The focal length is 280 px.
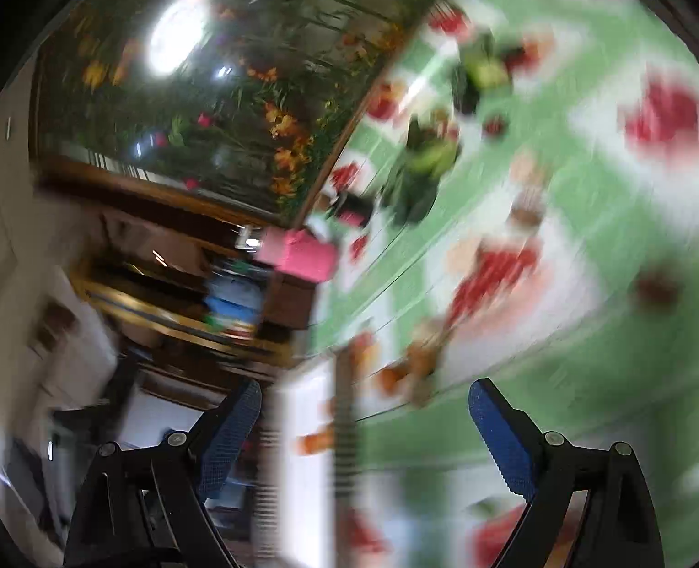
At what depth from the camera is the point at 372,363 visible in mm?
305

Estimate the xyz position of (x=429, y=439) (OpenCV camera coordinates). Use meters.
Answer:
(0.062, 0.120, 0.188)

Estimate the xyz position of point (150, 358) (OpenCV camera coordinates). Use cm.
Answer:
(-270.3, 94.9, 301.2)

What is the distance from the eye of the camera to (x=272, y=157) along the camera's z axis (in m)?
1.23

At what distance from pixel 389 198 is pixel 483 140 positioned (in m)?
0.14

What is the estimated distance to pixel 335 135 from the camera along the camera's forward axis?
3.776 ft

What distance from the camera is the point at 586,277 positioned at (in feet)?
0.39

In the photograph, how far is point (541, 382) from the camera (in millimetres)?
125

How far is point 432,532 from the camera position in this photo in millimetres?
139

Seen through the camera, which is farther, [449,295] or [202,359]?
[202,359]

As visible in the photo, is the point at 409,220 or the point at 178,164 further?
the point at 178,164

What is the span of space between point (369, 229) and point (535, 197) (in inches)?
11.72

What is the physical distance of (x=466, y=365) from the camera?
0.18 meters

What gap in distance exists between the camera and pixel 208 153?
1181mm

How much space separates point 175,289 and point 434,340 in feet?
7.77

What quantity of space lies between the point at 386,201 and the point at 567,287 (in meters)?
0.26

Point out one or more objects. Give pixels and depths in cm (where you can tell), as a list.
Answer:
- loose orange (389, 378): 22.2 cm
- dark red fruit (657, 289)
- tray (304, 467): 34.6 cm

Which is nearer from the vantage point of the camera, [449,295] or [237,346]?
[449,295]
